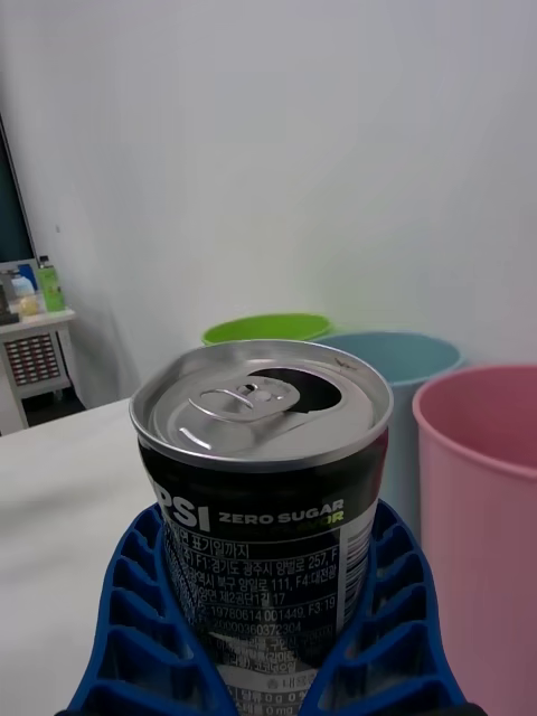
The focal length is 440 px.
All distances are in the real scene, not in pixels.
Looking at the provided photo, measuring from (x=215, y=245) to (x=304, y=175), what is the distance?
0.295 metres

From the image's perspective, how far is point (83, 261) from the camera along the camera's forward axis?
6.018ft

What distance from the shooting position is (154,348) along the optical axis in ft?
4.299

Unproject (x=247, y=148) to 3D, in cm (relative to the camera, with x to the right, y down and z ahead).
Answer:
(-2.4, -31.6, 64.8)

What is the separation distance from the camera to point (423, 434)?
271 mm

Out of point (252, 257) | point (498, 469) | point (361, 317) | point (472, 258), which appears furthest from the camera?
point (252, 257)

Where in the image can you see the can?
[263,492]

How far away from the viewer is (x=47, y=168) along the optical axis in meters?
1.969

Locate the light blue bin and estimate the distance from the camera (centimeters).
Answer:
(408, 364), 46.3 centimeters

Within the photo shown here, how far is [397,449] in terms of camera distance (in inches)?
13.70

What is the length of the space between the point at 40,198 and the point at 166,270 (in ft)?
5.699

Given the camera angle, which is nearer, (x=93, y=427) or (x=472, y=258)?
(x=472, y=258)

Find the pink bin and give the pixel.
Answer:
(480,505)

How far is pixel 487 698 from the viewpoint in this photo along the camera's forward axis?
27.8 centimetres

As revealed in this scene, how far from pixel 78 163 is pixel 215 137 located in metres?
0.990

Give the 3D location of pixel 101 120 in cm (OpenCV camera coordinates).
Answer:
(-43.8, -65.0, 117.3)

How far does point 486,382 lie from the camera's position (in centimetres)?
33.9

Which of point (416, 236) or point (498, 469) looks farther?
point (416, 236)

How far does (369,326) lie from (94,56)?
1071mm

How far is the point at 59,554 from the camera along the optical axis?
1.701 feet
